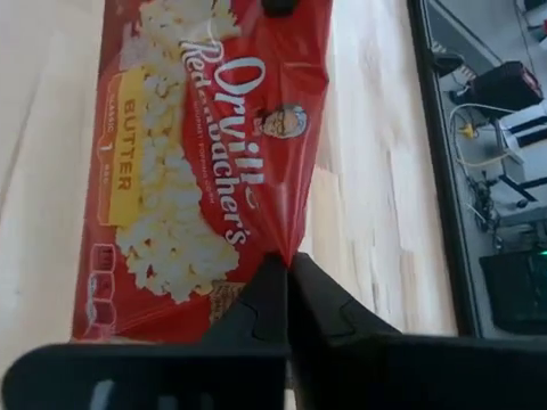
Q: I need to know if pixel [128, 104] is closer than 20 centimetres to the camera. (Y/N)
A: Y
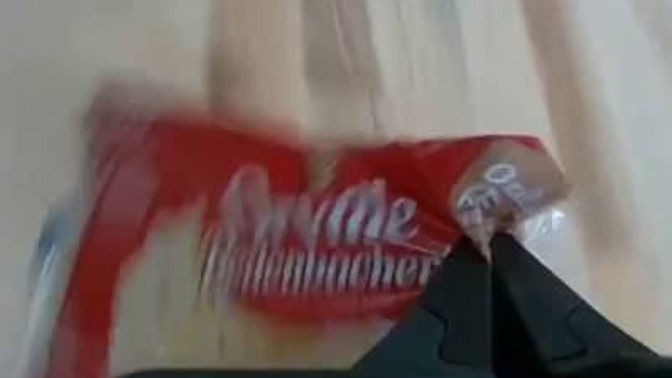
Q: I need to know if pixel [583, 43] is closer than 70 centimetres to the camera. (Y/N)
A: Y
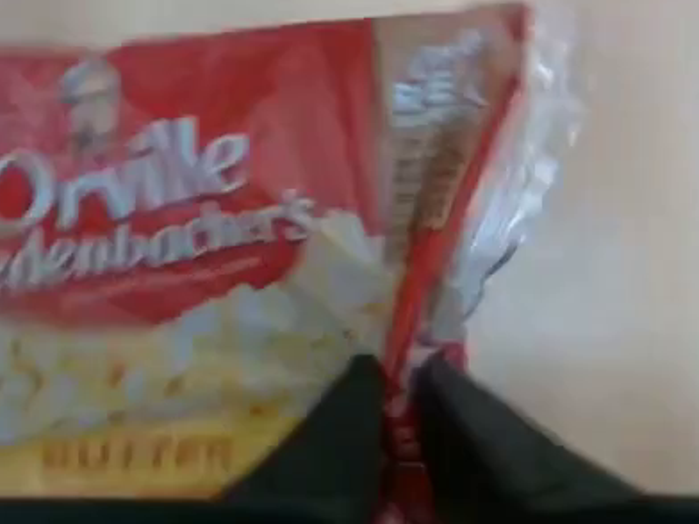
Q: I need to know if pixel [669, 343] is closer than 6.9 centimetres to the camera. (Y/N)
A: N
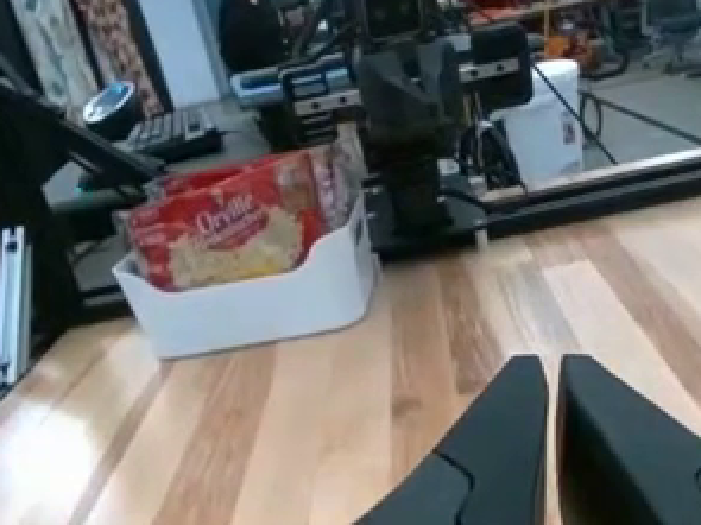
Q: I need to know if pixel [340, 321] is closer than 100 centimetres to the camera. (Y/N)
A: Y
